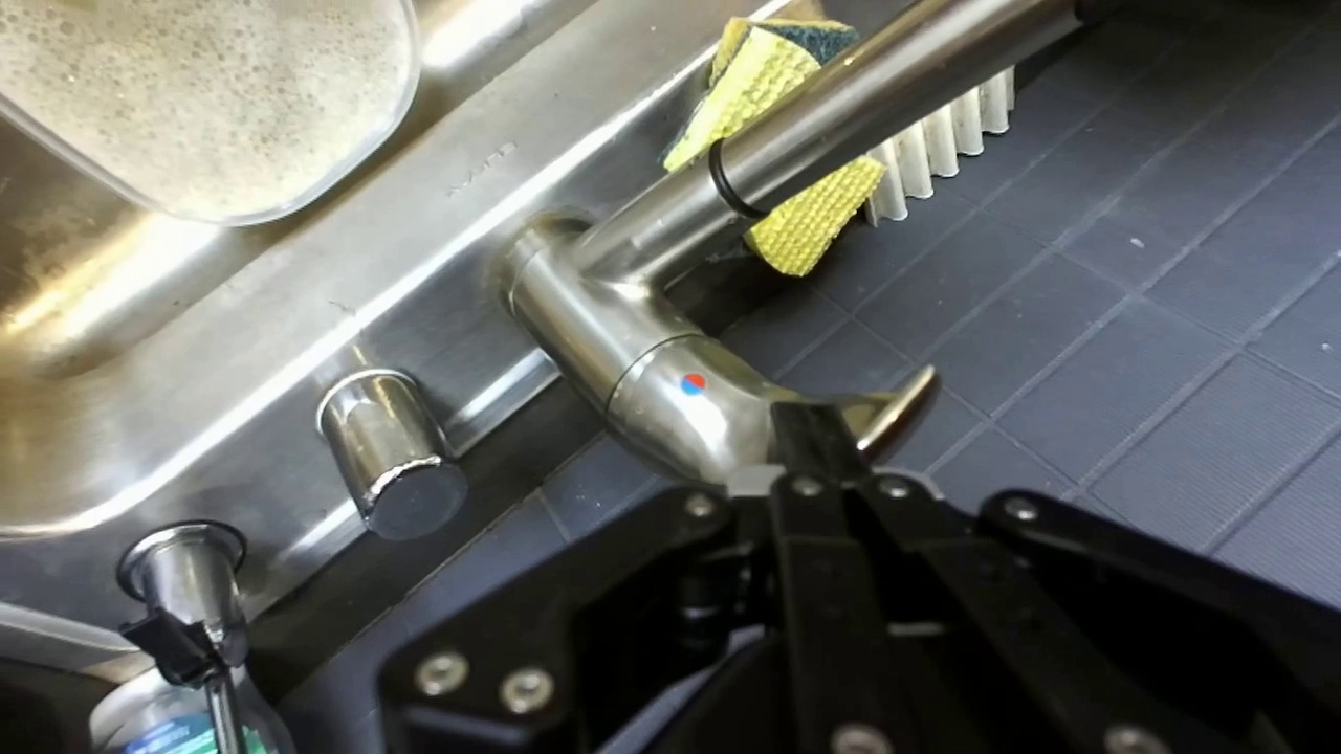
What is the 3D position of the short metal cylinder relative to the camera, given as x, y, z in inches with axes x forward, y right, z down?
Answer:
11.9, -4.4, 1.1
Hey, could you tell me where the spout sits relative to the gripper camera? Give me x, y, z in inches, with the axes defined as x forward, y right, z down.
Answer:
8.7, 1.9, -3.0
